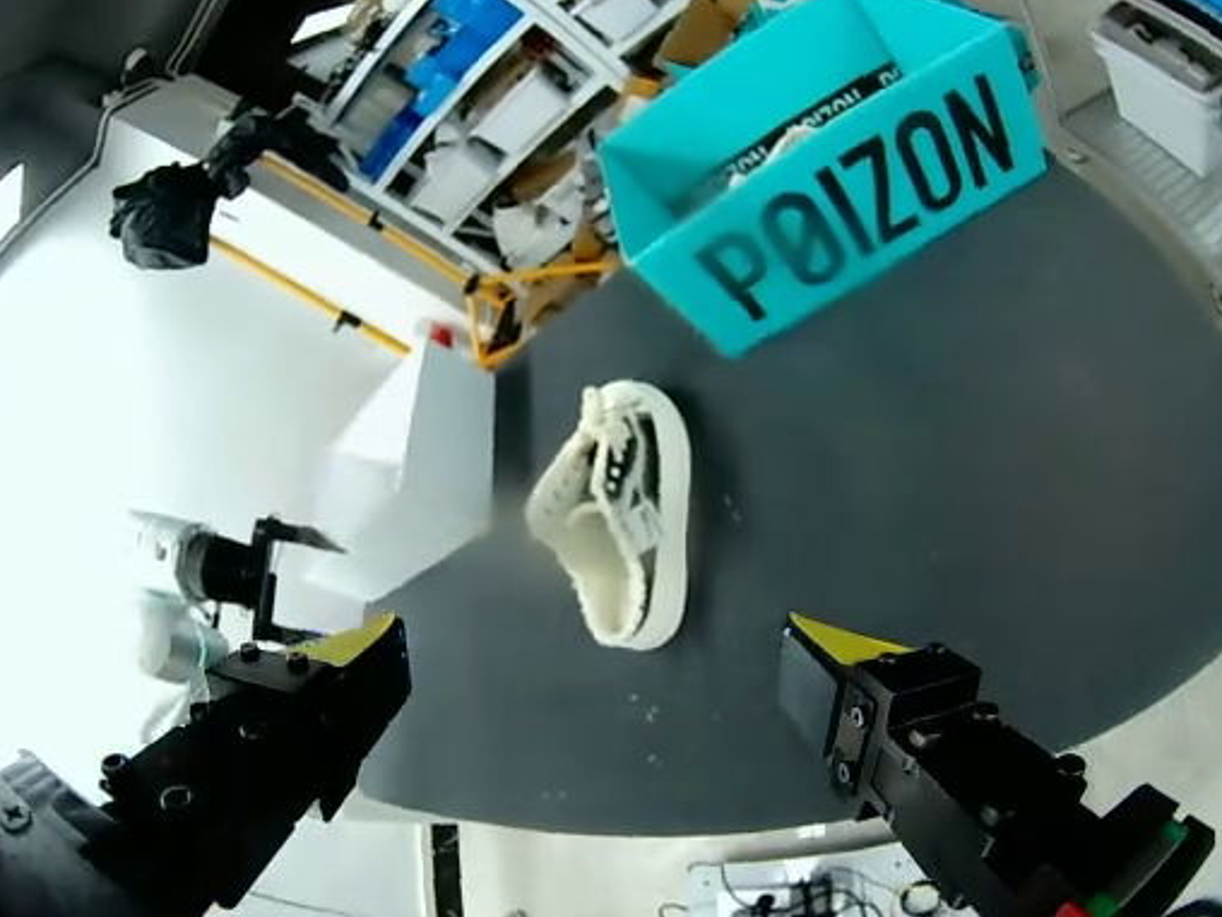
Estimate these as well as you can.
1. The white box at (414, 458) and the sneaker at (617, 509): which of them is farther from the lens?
The white box.
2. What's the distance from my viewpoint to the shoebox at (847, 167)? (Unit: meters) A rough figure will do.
0.31 meters.
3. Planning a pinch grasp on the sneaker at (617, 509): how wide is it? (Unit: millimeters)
143 millimeters.
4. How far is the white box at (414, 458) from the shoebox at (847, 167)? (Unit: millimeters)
564 millimeters.
